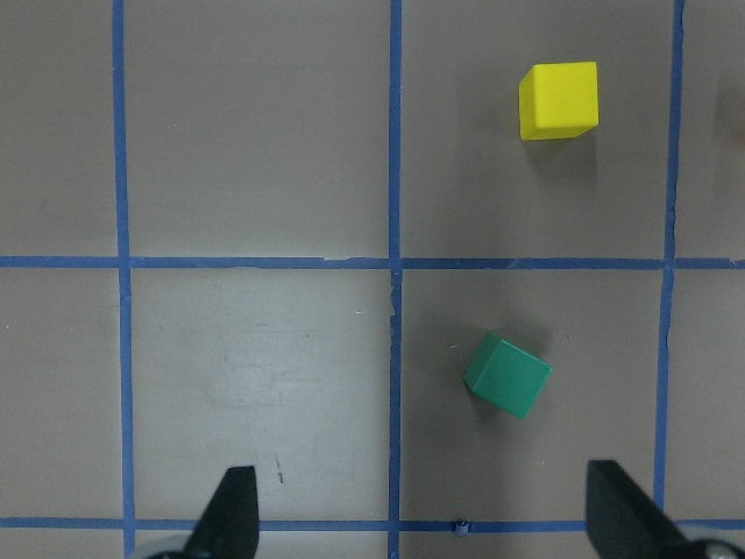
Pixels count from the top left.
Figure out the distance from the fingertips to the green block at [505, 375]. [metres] 0.284
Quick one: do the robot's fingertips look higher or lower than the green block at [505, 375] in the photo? lower
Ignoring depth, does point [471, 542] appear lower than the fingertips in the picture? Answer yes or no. yes
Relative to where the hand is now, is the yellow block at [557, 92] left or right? right
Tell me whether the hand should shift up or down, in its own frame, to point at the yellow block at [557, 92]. up
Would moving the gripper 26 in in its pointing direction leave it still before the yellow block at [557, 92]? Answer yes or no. no
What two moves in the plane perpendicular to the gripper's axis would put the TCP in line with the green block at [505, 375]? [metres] 0.089 to the right / 0.047 down
